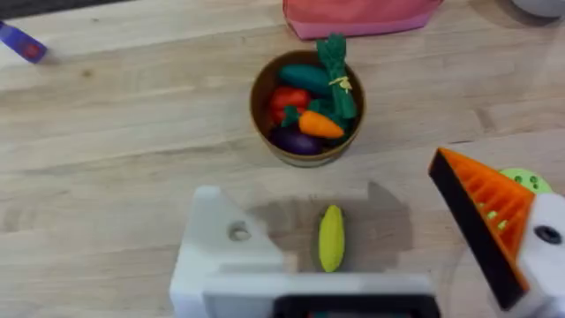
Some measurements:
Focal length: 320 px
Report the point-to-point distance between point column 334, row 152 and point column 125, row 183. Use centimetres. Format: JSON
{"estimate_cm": 32.3}
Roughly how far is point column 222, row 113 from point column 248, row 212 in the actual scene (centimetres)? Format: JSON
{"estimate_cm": 16.7}
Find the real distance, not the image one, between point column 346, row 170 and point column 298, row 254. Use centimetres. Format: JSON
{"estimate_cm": 14.1}
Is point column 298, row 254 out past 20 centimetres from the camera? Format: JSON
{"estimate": true}
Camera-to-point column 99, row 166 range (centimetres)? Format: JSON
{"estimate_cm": 50.3}
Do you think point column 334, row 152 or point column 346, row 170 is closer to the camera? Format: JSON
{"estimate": "point column 334, row 152"}
